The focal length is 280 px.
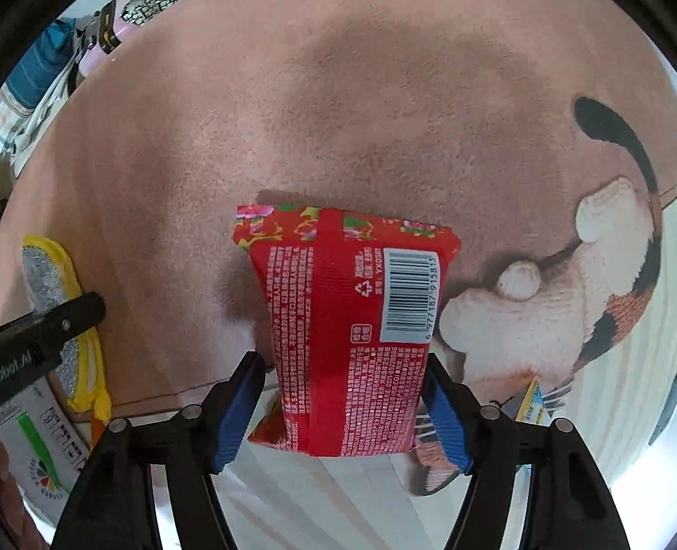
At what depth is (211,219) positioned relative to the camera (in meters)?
0.09

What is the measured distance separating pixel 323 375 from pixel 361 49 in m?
0.11

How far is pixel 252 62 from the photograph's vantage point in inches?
2.99

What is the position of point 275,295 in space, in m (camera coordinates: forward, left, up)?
(0.077, 0.018, -0.006)

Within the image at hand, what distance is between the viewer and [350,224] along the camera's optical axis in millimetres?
83

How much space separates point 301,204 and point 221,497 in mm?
182

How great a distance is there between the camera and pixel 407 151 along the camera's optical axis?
8.1 cm

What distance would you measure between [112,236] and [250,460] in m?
0.13

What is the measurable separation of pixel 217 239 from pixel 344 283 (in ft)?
0.16

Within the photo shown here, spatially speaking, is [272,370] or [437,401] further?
[272,370]

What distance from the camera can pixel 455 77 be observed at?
0.07 m

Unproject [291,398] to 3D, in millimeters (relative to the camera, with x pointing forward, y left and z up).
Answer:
(84, 16, -41)

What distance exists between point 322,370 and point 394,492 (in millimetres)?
101

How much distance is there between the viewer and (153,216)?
0.293 ft

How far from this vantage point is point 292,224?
8.2cm

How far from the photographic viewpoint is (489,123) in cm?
7.7

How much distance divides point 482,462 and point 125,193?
6.13 inches

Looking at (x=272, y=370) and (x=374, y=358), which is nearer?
(x=374, y=358)

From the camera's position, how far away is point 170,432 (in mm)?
60

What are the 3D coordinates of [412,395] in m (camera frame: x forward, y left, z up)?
(0.086, -0.025, -0.041)

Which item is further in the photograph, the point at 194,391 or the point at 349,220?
the point at 194,391
